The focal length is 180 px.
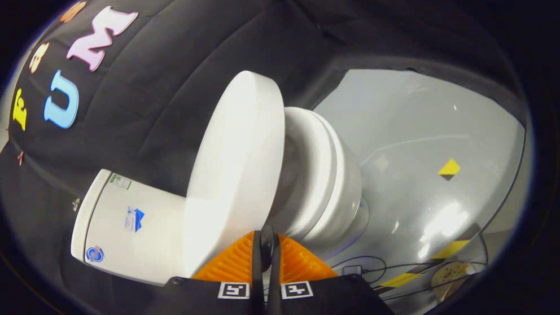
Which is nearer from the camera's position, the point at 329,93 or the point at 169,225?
the point at 169,225

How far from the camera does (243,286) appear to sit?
62mm

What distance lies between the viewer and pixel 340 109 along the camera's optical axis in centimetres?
67.5

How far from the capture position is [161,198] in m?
0.422

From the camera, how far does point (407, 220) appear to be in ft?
1.104

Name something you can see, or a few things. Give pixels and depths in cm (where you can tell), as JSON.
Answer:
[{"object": "raised lid", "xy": [238, 162]}, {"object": "tank", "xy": [126, 225], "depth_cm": 28.2}]

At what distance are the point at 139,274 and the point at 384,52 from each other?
1121 millimetres

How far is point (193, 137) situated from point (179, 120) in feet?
0.371

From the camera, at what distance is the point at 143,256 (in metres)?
0.255

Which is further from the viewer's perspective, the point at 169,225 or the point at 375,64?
the point at 375,64

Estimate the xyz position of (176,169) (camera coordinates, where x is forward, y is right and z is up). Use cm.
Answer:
(81.5, -50.8, -6.9)

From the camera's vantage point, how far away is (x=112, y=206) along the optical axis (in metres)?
0.285

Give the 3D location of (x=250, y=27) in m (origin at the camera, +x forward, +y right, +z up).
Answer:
(0.561, -0.106, 0.604)

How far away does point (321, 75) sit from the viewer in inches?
31.92

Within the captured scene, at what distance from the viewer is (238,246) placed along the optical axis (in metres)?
0.109

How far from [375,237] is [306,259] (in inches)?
15.24

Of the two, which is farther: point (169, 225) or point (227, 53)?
point (227, 53)

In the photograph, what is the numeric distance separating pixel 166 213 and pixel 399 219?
58.7 centimetres
